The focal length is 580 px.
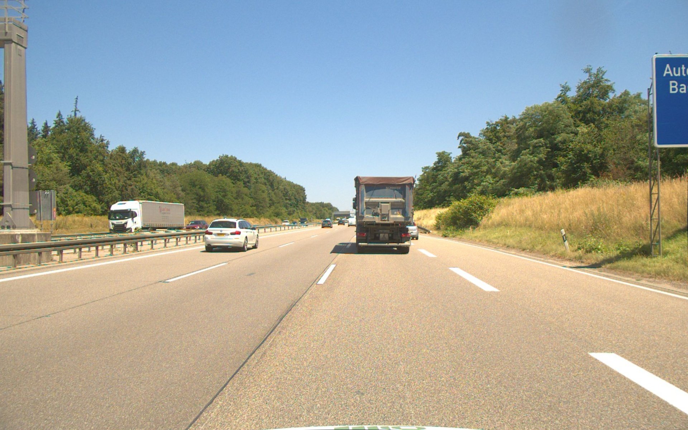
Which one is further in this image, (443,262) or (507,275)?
(443,262)

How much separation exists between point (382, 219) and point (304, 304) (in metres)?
14.2

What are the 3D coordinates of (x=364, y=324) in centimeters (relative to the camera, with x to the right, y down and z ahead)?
(22, 160, 860)

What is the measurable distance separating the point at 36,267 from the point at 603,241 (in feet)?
64.6

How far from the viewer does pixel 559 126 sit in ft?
222

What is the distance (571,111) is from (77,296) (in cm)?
7035

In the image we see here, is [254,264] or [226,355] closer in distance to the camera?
[226,355]

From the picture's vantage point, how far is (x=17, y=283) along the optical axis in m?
14.0

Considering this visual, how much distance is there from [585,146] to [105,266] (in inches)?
1590

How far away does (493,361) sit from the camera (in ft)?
20.4

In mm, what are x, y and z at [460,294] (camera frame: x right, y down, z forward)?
(2303, 1650, 12026)

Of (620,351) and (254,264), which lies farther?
(254,264)

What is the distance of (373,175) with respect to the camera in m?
27.7

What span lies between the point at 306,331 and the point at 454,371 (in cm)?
270

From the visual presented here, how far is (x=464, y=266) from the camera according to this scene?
19126 millimetres

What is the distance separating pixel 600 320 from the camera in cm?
895

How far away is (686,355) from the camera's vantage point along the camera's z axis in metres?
6.70

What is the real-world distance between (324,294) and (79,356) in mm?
5915

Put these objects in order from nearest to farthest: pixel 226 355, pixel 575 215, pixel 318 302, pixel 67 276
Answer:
pixel 226 355 → pixel 318 302 → pixel 67 276 → pixel 575 215

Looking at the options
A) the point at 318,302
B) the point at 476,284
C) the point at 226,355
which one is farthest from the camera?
the point at 476,284

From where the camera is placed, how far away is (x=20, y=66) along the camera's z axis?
19.5m

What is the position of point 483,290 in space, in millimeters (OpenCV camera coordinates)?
(2947, 1657, 12703)

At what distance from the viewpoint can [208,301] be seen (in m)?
11.0
